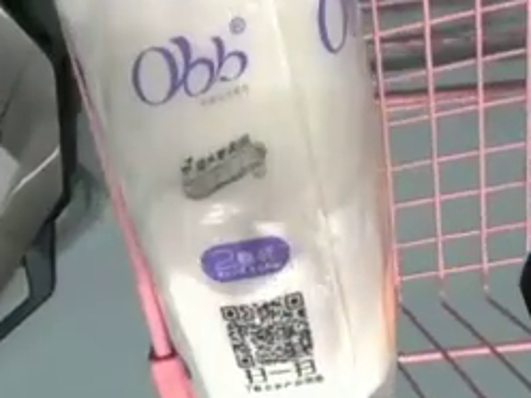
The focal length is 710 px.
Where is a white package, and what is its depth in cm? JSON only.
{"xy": [208, 13], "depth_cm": 18.0}
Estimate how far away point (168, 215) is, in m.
0.213
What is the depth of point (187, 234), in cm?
21.3
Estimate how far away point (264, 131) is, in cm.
19.4
